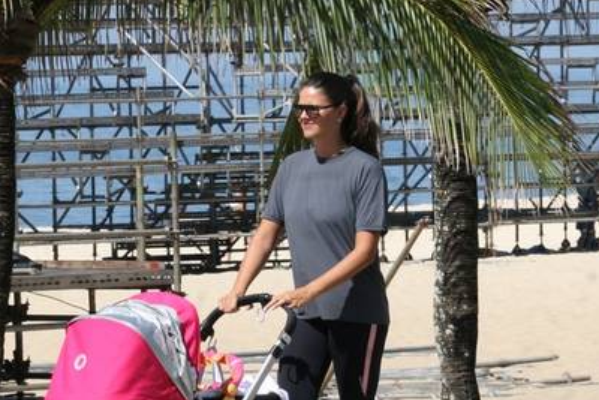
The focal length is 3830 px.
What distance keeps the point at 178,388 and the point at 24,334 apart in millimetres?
29942

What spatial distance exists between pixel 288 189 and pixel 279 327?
2661cm

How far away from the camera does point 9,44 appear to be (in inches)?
736

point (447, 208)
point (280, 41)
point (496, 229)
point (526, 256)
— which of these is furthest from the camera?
point (496, 229)

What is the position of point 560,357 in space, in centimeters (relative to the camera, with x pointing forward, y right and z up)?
(3642, 249, -150)

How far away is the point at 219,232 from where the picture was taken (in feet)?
201

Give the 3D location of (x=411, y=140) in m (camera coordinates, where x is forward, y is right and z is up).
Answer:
(21.27, 0.62, 0.33)

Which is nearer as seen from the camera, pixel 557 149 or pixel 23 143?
pixel 557 149

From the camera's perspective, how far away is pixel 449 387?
22.3 metres

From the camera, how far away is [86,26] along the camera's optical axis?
19.4m

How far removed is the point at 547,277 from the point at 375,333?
35.6 m

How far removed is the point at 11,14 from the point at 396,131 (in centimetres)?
608

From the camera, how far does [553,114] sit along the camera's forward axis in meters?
18.5

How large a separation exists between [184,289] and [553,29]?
28128 millimetres

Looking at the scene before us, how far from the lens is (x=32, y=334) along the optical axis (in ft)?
139

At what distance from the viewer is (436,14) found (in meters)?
18.4

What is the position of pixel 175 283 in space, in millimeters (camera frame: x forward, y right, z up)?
(31077, -1003, -681)

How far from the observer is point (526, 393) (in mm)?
31449

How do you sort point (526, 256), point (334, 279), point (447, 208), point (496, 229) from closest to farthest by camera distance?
1. point (334, 279)
2. point (447, 208)
3. point (526, 256)
4. point (496, 229)

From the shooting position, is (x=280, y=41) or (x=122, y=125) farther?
(x=122, y=125)

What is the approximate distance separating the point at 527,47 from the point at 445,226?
48989 mm

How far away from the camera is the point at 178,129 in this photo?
7021cm

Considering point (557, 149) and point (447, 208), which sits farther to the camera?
point (447, 208)
